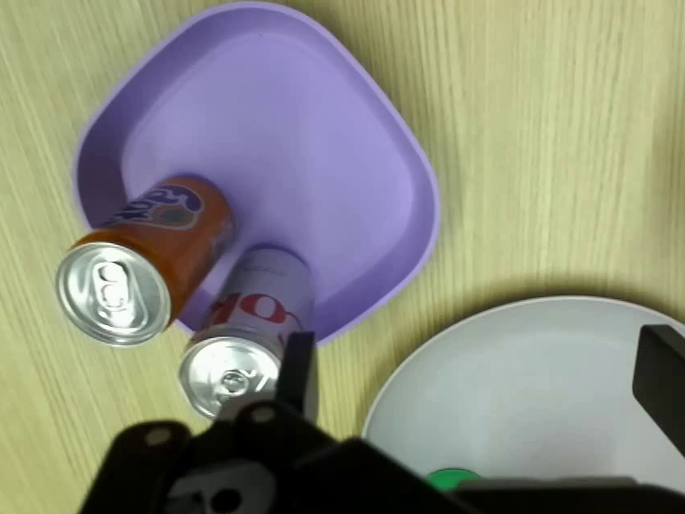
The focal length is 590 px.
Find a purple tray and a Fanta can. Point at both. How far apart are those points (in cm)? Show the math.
Purple tray: pixel (250, 108), depth ≈ 33.6 cm
Fanta can: pixel (135, 268), depth ≈ 26.1 cm
Difference across the image ≈ 10.1 cm
Depth difference = 33.6 − 26.1 = 7.5 cm
Straight-line distance = √(difference across the image² + depth difference²) = √(10.1² + 7.5²) = 12.6 cm
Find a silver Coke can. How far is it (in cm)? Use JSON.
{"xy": [261, 309], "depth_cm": 30.8}
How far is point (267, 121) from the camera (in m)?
0.339
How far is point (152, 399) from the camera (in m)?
0.431
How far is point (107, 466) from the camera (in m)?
0.101
